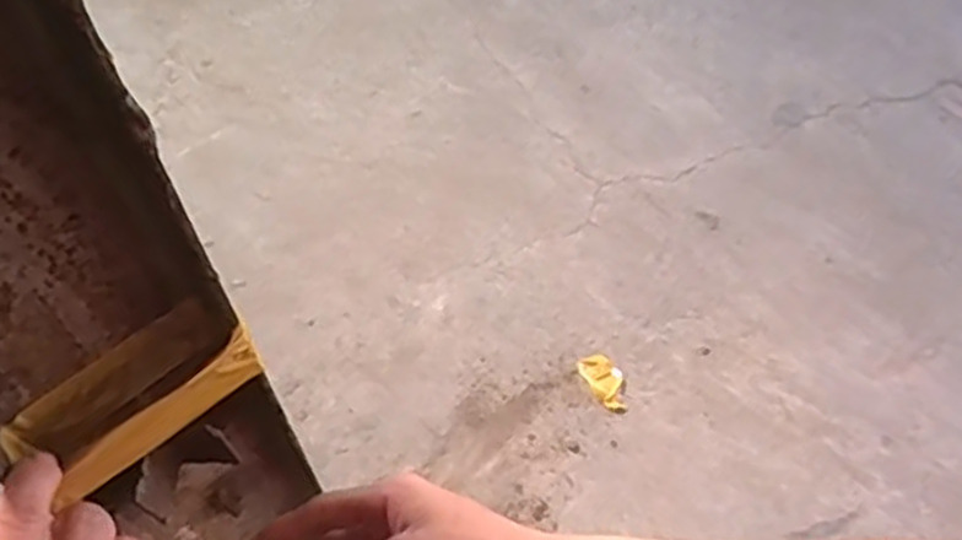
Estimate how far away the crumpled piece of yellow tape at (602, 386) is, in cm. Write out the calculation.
Edges: (587, 356), (625, 411)
Physical span ≈ 12.1 cm
Apparent span = sqrt((625 - 587)^2 + (411 - 356)^2) = 67 px
Focal length ≈ 860 px
Distance = focal length * physical span / apparent span = 860 * 12.1 / 67 = 155.3 cm
